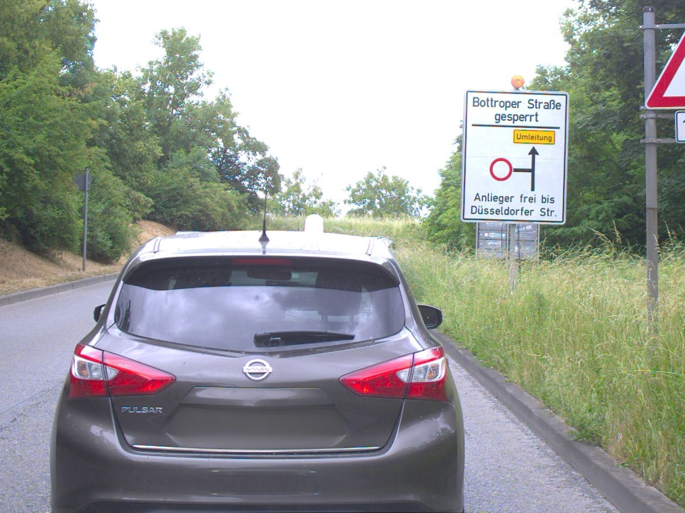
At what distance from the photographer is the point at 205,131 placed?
255 ft

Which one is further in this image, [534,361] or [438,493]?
[534,361]

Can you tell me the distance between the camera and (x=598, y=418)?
985 cm

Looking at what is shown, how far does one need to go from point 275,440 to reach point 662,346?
4.11 meters

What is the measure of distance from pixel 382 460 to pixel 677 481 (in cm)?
260

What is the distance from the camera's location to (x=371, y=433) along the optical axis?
5.83m

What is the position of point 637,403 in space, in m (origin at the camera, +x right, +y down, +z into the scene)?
(1.75, 0.87, 8.71)

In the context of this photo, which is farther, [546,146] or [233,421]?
[546,146]

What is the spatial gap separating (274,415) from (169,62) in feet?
243

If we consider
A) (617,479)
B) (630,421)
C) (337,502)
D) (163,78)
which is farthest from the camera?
(163,78)

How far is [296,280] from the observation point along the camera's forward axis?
6.19 metres

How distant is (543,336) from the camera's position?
13.4m

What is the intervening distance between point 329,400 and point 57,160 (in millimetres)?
29731

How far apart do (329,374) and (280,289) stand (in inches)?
16.7

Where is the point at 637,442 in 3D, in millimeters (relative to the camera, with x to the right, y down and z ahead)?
(1761, 1102, 8746)

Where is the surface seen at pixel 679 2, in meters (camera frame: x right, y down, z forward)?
(7.15, -5.36, 31.10)

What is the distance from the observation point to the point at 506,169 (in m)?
22.2

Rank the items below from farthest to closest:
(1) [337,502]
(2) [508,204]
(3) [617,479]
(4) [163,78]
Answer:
1. (4) [163,78]
2. (2) [508,204]
3. (3) [617,479]
4. (1) [337,502]

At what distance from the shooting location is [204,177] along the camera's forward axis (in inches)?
2888

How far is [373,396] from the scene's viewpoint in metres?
5.89

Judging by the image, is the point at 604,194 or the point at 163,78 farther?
the point at 163,78

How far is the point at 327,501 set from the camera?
5.75 meters

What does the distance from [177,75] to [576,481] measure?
2732 inches
